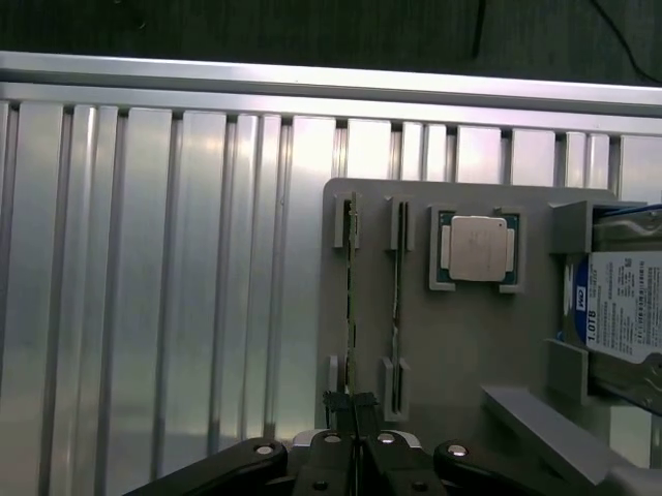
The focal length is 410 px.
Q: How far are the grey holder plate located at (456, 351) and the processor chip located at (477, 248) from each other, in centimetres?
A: about 7.4 cm
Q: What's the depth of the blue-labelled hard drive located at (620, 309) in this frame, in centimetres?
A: about 22.5 cm
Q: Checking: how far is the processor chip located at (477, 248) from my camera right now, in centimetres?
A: about 27.2 cm
